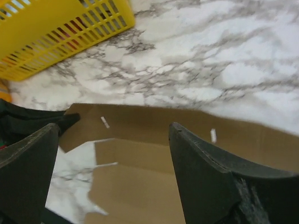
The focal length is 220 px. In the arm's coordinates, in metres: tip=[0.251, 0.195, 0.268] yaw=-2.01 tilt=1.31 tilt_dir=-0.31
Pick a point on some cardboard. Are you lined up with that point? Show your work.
Cardboard: at (166, 189)
Where the gripper would land if lowered straight down: (190, 166)
Gap right in the image ≈ -0.042 m
Gap up in the image ≈ -0.032 m
Image right, in the arm's axes = (cos(yaw), sin(yaw)) = (cos(-2.01), sin(-2.01)) = (-0.425, -0.905)
Image up, in the arm's axes = (-sin(yaw), cos(yaw)) = (0.905, -0.425)
Move = gap right × image right + gap up × image up = -0.042 × (-0.425, -0.905) + (-0.032) × (0.905, -0.425) = (-0.011, 0.052) m
New position = tip + move = (0.251, 0.195) + (-0.011, 0.052) = (0.240, 0.247) m
Distance to move = √((-0.011)² + 0.052²) = 0.053 m
Lined up (within 0.02 m)? 0.053 ≥ 0.02, so no
